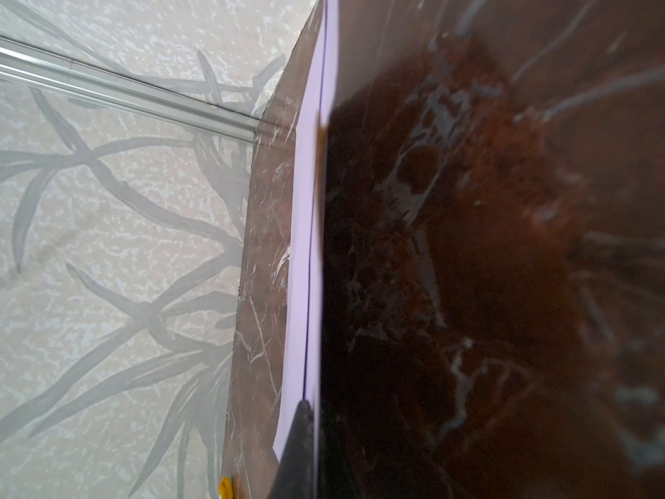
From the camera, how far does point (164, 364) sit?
1.274 feet

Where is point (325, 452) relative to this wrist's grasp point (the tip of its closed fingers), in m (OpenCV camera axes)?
(0.005, -0.003, -0.023)

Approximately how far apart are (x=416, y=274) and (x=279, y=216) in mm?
178

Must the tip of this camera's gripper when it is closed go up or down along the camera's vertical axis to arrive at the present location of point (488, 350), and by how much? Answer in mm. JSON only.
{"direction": "up", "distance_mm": 28}

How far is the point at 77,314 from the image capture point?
0.347 meters

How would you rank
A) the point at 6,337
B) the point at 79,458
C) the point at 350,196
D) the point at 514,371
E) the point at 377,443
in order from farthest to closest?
the point at 79,458
the point at 6,337
the point at 350,196
the point at 377,443
the point at 514,371

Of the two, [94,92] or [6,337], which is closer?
[6,337]

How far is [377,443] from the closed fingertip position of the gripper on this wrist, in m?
0.029

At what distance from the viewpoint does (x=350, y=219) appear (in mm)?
140

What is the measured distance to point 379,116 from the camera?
0.420 feet

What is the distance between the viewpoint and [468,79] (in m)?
0.089

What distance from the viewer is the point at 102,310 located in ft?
1.179

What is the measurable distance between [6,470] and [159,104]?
47.4 centimetres

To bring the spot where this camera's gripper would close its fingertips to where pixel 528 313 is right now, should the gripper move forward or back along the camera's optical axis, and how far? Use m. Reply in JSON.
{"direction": "back", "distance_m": 0.028}

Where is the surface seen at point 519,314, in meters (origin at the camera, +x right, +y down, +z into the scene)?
(0.043, 0.014, 0.068)

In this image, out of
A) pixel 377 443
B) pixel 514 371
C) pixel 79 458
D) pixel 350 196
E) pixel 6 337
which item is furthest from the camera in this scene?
pixel 79 458

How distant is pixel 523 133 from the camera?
72 mm

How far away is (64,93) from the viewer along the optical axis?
1.162 feet

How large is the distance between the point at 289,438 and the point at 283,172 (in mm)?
218

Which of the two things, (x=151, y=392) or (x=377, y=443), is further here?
(x=151, y=392)

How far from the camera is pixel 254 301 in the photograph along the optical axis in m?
0.297

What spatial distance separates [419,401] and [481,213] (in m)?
0.056

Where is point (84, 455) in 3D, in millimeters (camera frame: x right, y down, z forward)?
(-324, 250, 339)

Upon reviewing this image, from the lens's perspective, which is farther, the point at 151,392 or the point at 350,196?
the point at 151,392

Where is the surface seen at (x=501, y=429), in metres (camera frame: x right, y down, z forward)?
(0.039, 0.039, 0.068)

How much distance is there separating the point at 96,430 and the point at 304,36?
0.502m

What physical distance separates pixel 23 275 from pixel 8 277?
0.013 metres
